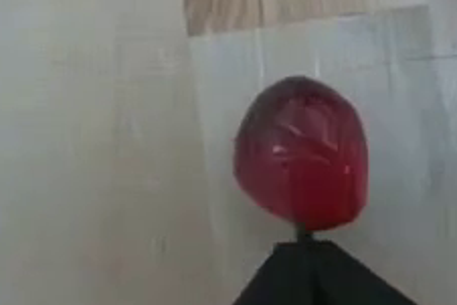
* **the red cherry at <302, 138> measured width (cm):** 2.2
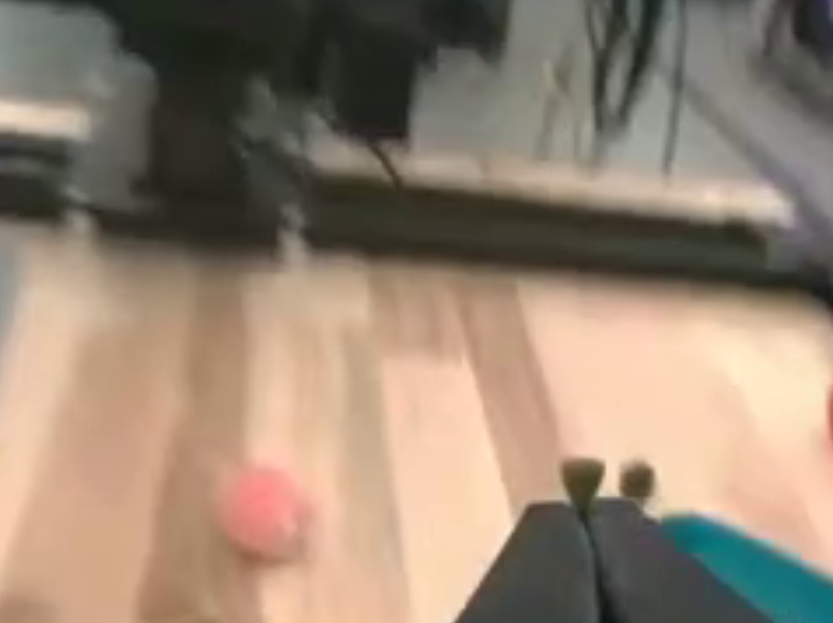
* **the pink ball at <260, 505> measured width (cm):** 2.9
